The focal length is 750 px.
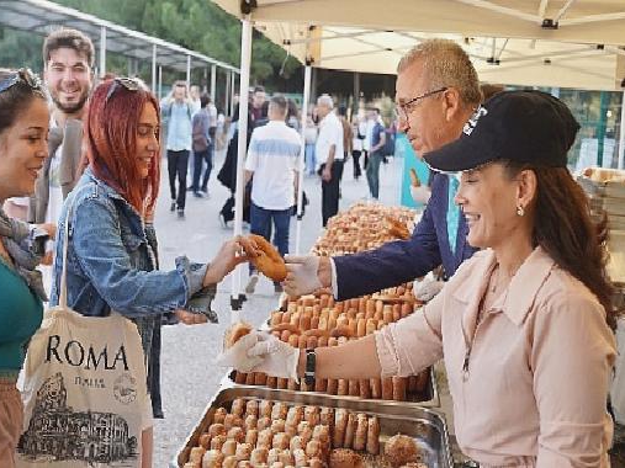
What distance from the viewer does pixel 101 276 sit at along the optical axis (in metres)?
2.29

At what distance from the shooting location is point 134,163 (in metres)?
2.46

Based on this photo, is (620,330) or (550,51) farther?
(550,51)

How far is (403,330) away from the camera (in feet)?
6.99

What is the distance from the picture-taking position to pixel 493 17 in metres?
4.29

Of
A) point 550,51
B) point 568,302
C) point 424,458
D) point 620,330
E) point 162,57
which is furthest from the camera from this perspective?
point 162,57

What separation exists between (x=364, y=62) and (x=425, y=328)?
7.22 metres

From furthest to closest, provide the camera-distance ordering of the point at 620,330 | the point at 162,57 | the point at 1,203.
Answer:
the point at 162,57
the point at 620,330
the point at 1,203

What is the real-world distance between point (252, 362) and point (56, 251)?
75 centimetres

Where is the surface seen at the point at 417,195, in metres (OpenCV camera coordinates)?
(0.91, -0.34, 6.51)

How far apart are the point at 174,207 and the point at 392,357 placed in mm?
10642

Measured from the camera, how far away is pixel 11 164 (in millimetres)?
2049

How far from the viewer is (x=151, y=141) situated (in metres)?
2.51

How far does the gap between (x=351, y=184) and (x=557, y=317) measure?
19.4 metres

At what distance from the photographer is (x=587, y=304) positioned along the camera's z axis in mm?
1492

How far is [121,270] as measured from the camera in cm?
229

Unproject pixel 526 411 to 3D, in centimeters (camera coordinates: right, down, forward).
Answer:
(45, 37, 156)

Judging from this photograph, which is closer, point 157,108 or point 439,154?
point 439,154

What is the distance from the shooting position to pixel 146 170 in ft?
8.34

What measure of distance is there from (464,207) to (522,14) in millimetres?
2929

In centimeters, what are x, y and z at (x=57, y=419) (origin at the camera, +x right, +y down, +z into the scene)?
(-76, 55, 224)

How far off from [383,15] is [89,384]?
2895 mm
